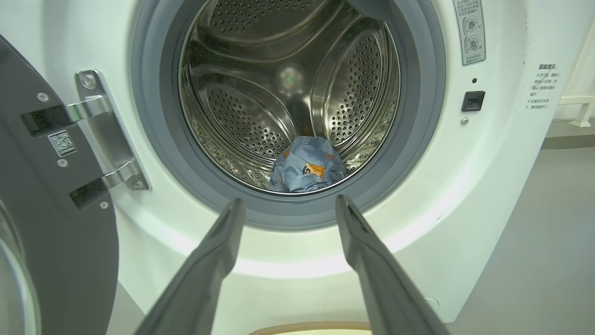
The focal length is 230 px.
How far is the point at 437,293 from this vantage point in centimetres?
36.3

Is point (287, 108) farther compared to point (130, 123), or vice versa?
point (287, 108)

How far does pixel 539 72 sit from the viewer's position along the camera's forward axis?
8.00 inches

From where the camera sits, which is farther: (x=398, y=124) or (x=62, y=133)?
(x=398, y=124)

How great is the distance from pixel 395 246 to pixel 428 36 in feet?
0.838

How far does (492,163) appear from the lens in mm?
248

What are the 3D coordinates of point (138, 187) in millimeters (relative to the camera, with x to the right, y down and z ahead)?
(-184, 30, 262)

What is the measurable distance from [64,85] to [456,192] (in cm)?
43.2

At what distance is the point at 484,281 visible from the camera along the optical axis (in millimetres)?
498

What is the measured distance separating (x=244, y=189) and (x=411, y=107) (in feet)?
0.790

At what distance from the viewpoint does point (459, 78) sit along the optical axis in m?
0.222

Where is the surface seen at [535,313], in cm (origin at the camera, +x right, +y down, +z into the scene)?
(48.7, 30.8, 42.4)

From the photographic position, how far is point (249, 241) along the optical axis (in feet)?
1.036

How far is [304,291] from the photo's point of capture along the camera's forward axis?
0.344 m

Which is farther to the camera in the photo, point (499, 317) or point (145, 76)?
point (499, 317)

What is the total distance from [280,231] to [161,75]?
0.757ft

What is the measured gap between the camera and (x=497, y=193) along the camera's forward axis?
0.877 feet
